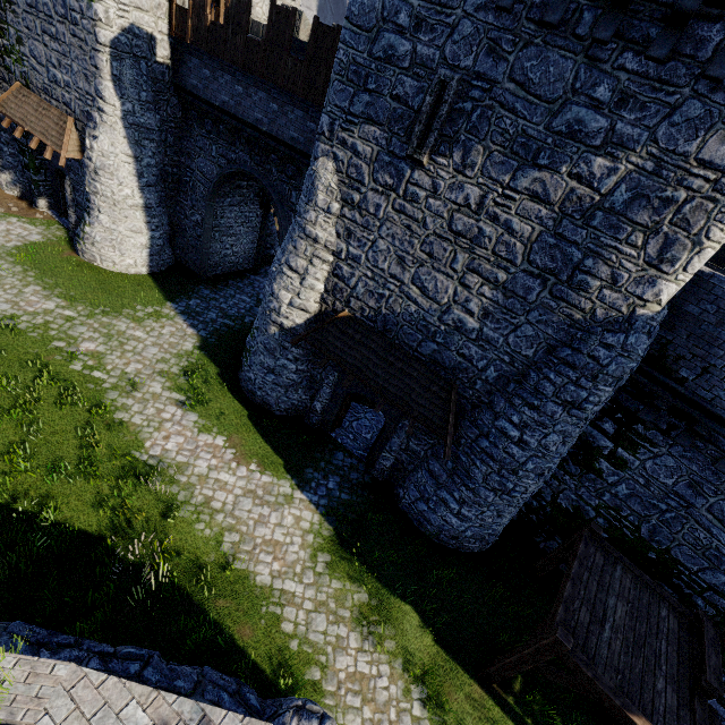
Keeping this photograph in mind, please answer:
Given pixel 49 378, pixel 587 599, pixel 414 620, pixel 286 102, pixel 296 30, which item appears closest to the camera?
pixel 587 599

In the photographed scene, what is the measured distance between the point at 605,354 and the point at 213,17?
21775 mm

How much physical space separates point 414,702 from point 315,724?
16.9ft

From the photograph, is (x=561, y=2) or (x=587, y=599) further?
(x=587, y=599)

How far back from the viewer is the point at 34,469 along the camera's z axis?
32.9 feet

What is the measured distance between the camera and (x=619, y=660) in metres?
7.90

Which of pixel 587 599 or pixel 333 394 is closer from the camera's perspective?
pixel 587 599

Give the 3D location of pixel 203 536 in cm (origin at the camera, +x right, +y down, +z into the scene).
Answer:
(-446, 487, 1016)

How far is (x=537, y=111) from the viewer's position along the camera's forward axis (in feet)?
25.0

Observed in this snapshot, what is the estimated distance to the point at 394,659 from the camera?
30.6 ft

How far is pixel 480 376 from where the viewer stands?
411 inches

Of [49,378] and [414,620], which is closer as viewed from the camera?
[414,620]

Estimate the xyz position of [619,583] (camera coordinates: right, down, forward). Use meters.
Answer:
(6.71, 5.79, 9.48)

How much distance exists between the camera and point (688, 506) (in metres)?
10.1

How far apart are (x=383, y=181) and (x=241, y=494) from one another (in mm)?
10243

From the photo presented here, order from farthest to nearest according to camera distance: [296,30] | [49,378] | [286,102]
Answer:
[296,30], [286,102], [49,378]

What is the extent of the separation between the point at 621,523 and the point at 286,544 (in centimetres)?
1041

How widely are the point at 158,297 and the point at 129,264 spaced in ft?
8.08

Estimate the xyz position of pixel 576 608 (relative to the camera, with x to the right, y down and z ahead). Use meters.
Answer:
(5.01, 5.78, 8.50)

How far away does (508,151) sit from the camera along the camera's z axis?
8141mm

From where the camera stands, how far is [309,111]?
1309 centimetres

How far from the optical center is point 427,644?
9.78m

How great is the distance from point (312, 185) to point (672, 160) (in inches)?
333
